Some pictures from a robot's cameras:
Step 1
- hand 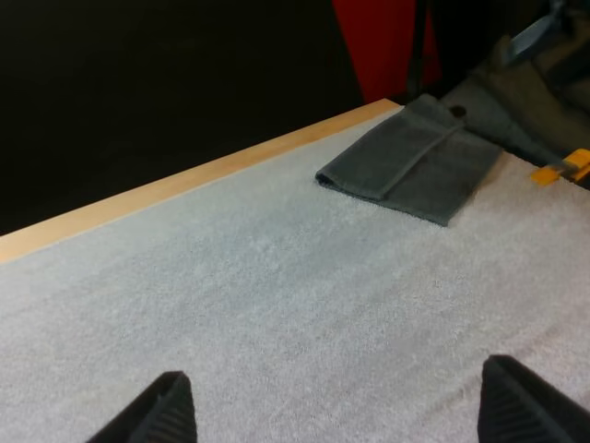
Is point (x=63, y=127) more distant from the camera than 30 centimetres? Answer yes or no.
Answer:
Yes
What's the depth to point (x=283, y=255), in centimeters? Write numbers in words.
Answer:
Fifty-nine centimetres
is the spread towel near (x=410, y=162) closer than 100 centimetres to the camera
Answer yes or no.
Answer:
Yes
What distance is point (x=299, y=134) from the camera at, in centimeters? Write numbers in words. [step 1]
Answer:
Seventy-seven centimetres
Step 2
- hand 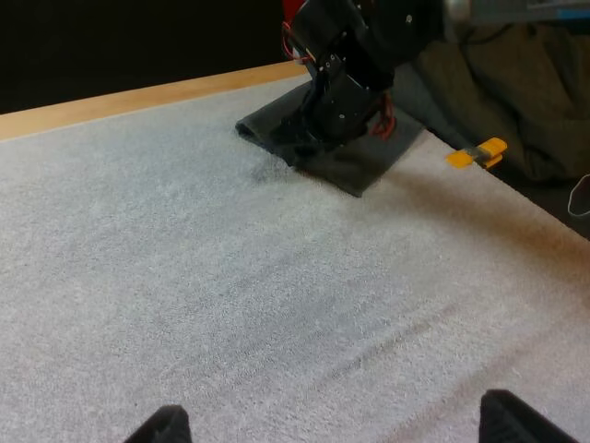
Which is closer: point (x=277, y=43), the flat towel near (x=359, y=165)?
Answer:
The flat towel near (x=359, y=165)
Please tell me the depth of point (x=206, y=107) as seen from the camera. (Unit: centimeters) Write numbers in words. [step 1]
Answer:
Ninety-two centimetres
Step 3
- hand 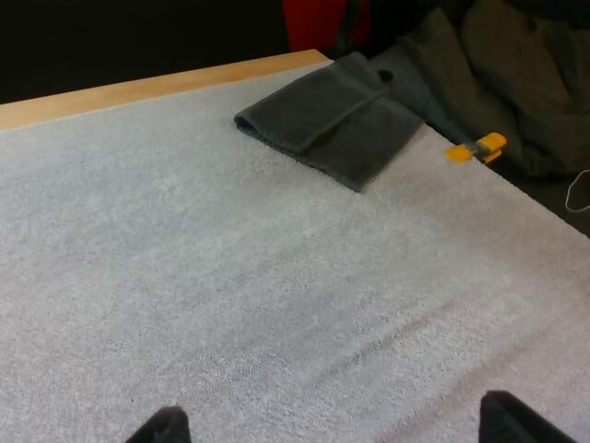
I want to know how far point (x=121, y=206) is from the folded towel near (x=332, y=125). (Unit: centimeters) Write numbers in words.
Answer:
Twenty-six centimetres
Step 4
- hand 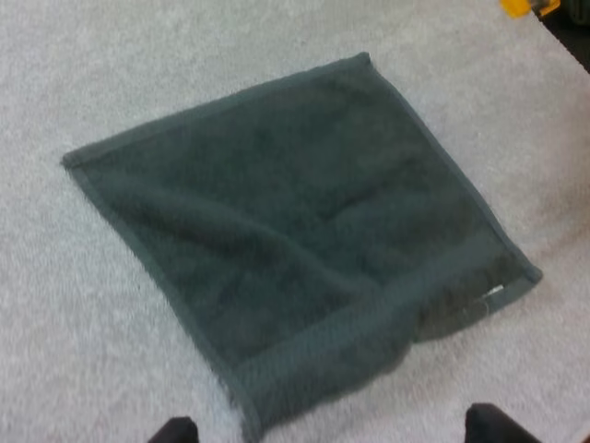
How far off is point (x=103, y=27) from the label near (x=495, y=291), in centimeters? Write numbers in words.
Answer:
Thirty-seven centimetres
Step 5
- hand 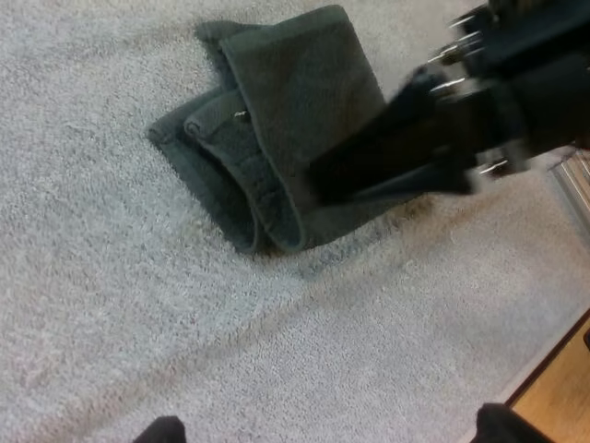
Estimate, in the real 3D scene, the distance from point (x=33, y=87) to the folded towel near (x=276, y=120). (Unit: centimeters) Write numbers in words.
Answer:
Thirteen centimetres
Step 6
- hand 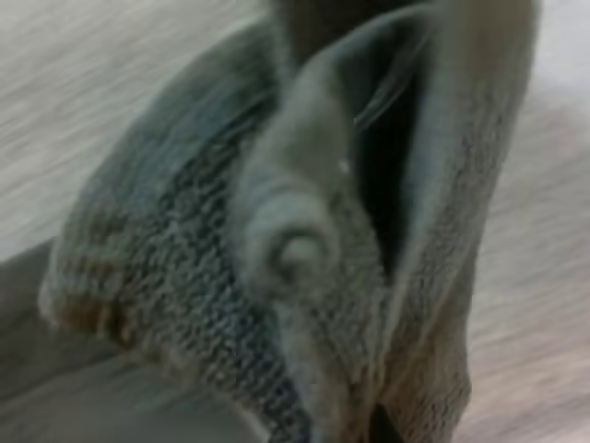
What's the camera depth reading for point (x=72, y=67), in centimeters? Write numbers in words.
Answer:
Eighteen centimetres
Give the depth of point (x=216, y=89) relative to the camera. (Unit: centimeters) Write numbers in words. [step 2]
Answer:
Seventy centimetres
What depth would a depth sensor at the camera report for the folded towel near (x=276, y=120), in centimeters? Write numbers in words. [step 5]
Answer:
Thirty-five centimetres
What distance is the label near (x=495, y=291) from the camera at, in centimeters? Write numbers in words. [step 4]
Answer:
Forty-four centimetres
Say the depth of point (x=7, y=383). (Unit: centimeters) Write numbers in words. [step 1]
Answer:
Forty-seven centimetres
